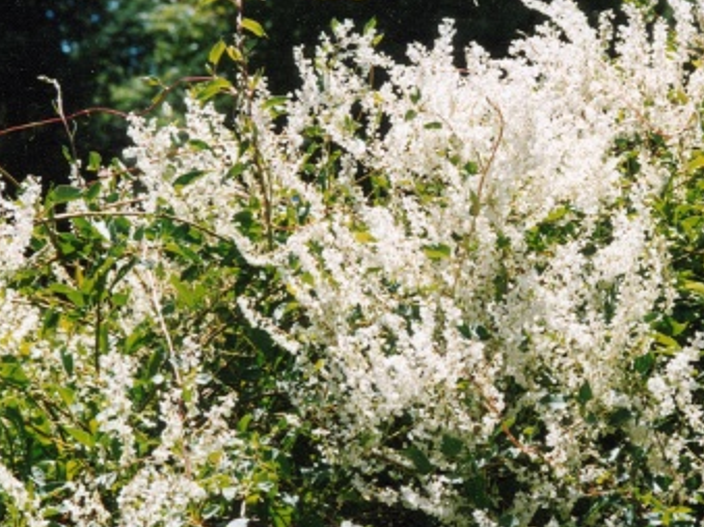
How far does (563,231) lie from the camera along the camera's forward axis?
248 cm

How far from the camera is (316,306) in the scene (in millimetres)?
2151

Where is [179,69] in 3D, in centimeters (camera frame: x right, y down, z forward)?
(-171, -193, 1305)

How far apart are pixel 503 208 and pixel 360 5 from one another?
388 inches

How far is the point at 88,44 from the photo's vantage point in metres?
13.2

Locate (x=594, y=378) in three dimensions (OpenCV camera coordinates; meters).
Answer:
(0.39, 0.18, 2.03)

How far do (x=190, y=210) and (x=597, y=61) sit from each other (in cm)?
95

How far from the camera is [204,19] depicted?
12.6 metres

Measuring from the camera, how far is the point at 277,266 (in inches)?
88.4

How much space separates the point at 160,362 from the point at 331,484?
16.3 inches

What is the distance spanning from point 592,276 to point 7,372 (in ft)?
3.41

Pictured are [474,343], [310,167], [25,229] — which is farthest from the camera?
[310,167]

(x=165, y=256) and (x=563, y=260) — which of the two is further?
(x=165, y=256)

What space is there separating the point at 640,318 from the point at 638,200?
0.34m

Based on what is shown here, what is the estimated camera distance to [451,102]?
7.86ft

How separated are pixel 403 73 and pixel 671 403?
86 cm

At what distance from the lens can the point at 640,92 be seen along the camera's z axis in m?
2.83

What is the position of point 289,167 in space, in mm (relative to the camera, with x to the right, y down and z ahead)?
(-122, -190, 2565)

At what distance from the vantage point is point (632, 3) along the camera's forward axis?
2899 millimetres

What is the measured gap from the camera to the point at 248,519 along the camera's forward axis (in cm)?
214

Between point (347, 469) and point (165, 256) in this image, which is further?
point (165, 256)

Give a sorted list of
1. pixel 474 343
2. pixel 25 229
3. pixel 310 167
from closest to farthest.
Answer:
pixel 474 343
pixel 25 229
pixel 310 167
